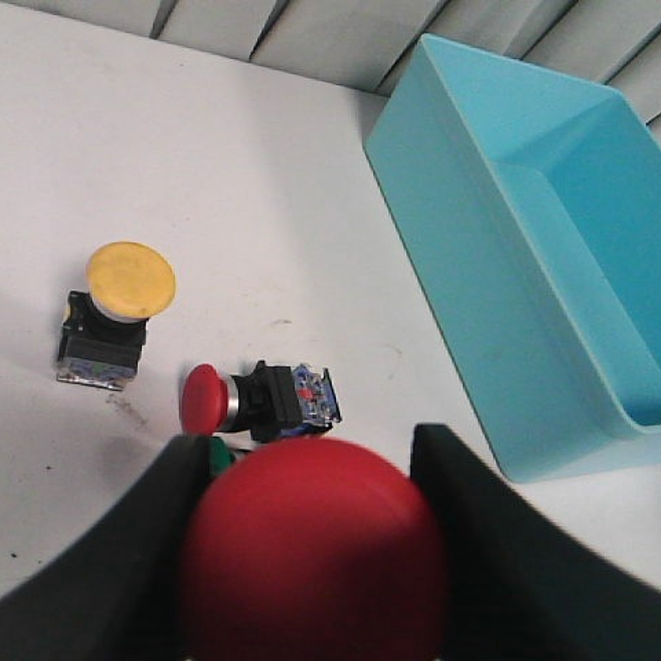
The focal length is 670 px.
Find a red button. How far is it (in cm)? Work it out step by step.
Pixel: (310, 551)
Edges: (183, 549), (441, 549)
Size in pixels = 441 − 183 = 258 px
Actual size ≈ 3.5 cm
Distance = focal length × actual size ÷ size in pixels = 670 × 3.5 ÷ 258 = 9.1 cm
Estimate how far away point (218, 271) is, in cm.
39.9
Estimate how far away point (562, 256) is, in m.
0.572
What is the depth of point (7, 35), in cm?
41.8
